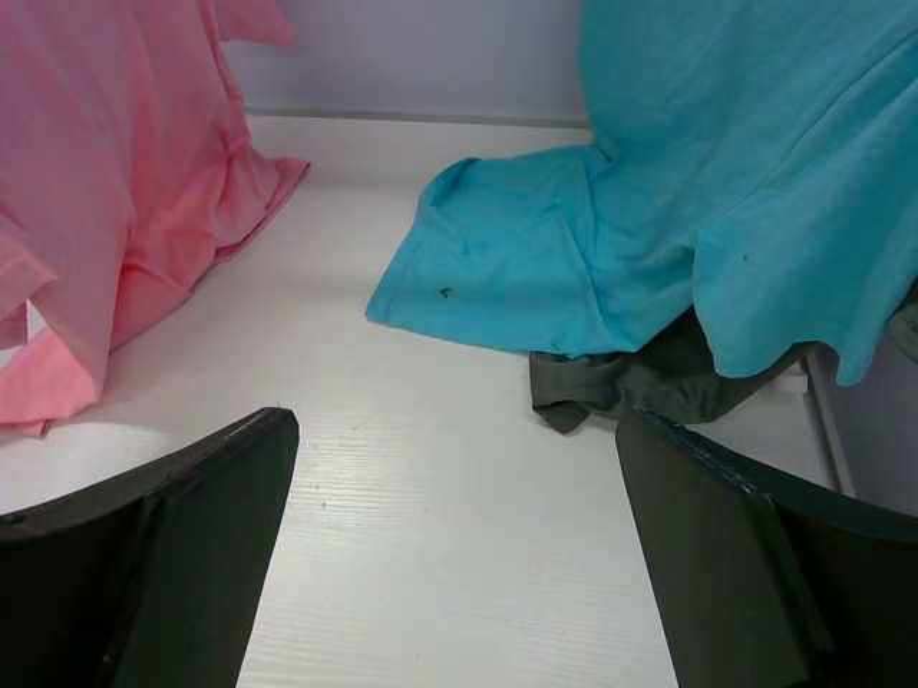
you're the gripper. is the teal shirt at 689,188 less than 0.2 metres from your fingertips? No
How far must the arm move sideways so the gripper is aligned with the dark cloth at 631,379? Right 0.147 metres
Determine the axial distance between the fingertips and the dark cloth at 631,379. About 0.205 metres
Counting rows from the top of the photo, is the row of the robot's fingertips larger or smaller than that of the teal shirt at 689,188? Larger
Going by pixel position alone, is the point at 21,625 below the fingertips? Yes
